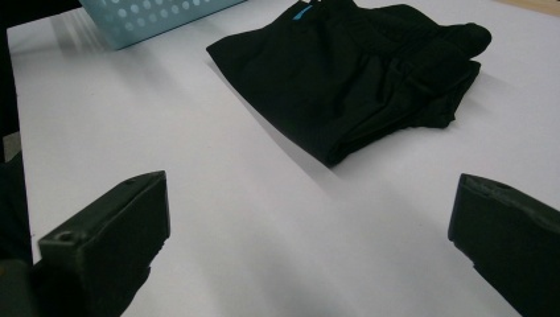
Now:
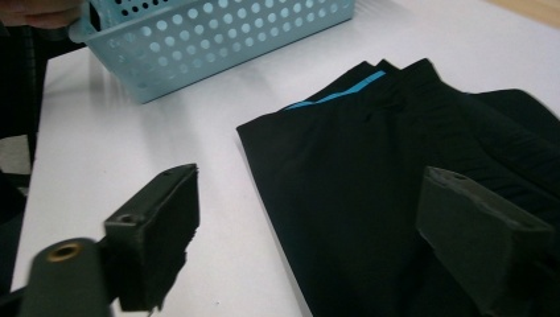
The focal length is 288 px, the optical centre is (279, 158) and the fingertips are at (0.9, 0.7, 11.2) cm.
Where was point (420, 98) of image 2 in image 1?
[339, 10]
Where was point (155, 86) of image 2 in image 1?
[127, 33]
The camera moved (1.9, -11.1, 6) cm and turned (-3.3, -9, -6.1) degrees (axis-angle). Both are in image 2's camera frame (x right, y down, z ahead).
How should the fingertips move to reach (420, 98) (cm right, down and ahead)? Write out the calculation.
In image 1: (339, 10)
Lens distortion: small
Without the rotation = (339, 10) rotated by (3.3, 9, 6.1) degrees = (409, -10)
Disparity in y = -10 - 98 = -108 px
Pixels from centre = -10 - 158 = -168 px
Depth = (focal length × move down - pixels from centre × move ahead) / disparity = (288 × (-11.1) - (-168) × 6) / (-108) = (-3196.8 - (-1008)) / (-108) = -2188.8 / (-108) = 20.3 cm
Right of the camera = (x - centre x) × depth / focal length = (420 - 279) × 20.3 / 288 = 9.9 cm
Down from the camera = (y - centre y) × depth / focal length = (98 - 158) × 20.3 / 288 = -4.2 cm
Offset = (right, down, depth) - fingertips = (9.9, -4.2, 20.3) - (0.9, 0.7, 11.2) = (9.0, -4.9, 9.1) cm
Between the fingers? no
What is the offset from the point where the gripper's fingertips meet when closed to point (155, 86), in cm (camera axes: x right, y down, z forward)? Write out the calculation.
In image 1: (127, 33)
Lens distortion: small
Without the rotation = (127, 33) rotated by (3.3, 9, 6.1) degrees = (192, 9)
Disparity in y = 9 - 86 = -77 px
Pixels from centre = 9 - 158 = -149 px
Depth = (focal length × move down - pixels from centre × move ahead) / disparity = (288 × (-11.1) - (-149) × 6) / (-77) = (-3196.8 - (-894)) / (-77) = -2302.8 / (-77) = 29.9 cm
Right of the camera = (x - centre x) × depth / focal length = (155 - 279) × 29.9 / 288 = -12.9 cm
Down from the camera = (y - centre y) × depth / focal length = (86 - 158) × 29.9 / 288 = -7.5 cm
Offset = (right, down, depth) - fingertips = (-12.9, -7.5, 29.9) - (0.9, 0.7, 11.2) = (-13.8, -8.2, 18.7) cm
Between the fingers? no
